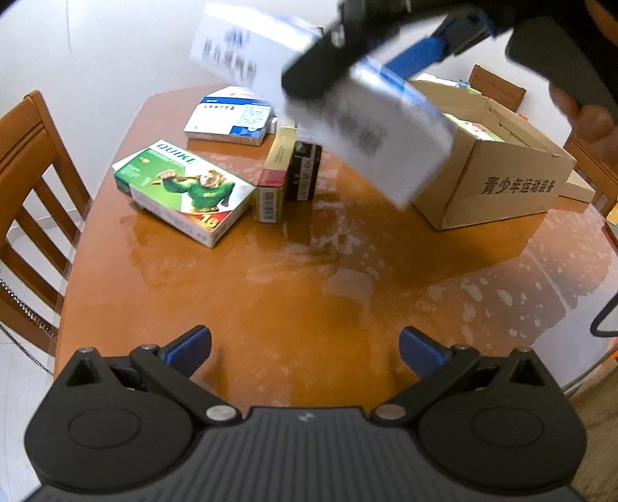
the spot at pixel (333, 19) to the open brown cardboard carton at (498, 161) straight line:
47.6 inches
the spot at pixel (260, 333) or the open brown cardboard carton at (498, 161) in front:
The spot at pixel (260, 333)
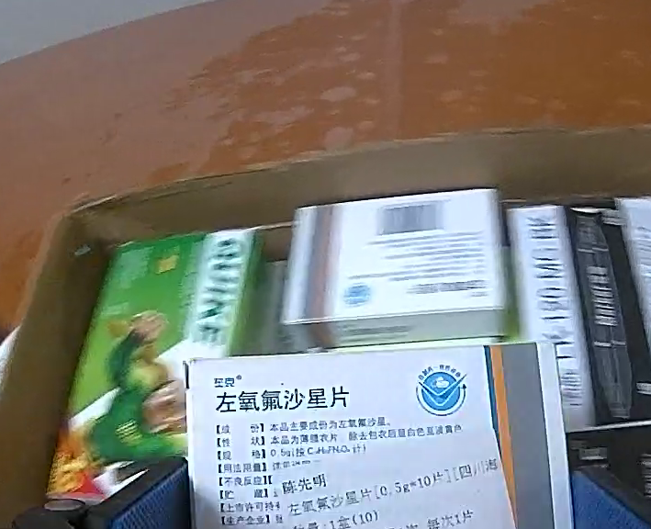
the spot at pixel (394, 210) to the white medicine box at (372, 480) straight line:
7.0 inches
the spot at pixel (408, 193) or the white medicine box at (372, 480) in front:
The white medicine box at (372, 480)
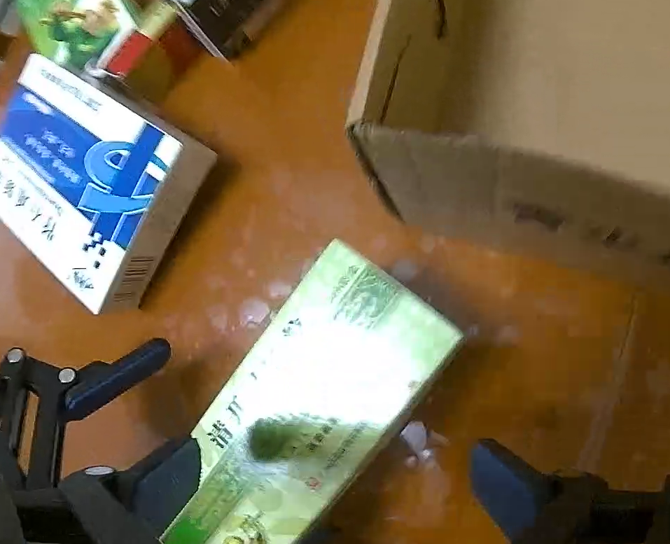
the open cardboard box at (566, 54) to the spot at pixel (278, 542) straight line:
10.2 inches
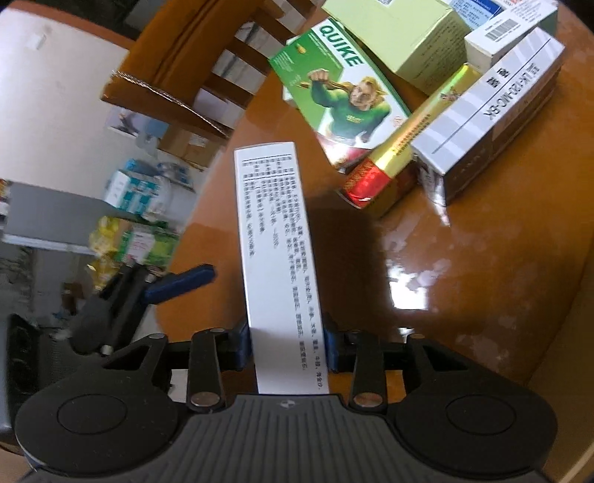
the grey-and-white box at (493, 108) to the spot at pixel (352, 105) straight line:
4.1 inches
